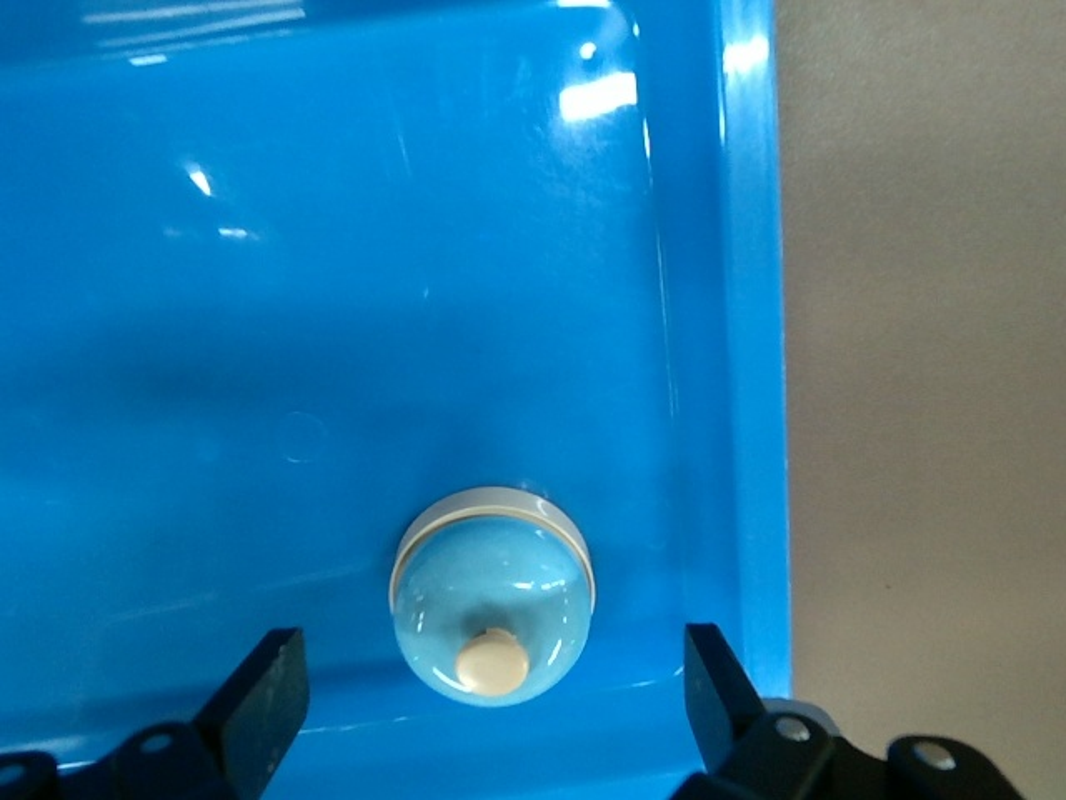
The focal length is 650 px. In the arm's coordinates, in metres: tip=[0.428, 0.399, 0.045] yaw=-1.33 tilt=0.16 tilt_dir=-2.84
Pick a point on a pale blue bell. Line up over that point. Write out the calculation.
Pale blue bell: at (492, 597)
Spot straight below the gripper: (495, 616)
Offset right in the picture ≈ -0.001 m
Offset up in the picture ≈ 0.003 m
Picture right, in the arm's axes = (cos(yaw), sin(yaw)) = (cos(-1.33), sin(-1.33)) = (0.238, -0.971)
Picture up, in the arm's axes = (-sin(yaw), cos(yaw)) = (0.971, 0.238)
Move = offset right × picture right + offset up × picture up = -0.001 × (0.238, -0.971) + 0.003 × (0.971, 0.238) = (0.003, 0.002) m
New position = tip + move = (0.428, 0.399) + (0.003, 0.002) = (0.431, 0.401) m
Distance to move = √(0.003² + 0.002²) = 0.004 m
Lined up already (within 0.02 m)? 0.004 < 0.02, so yes
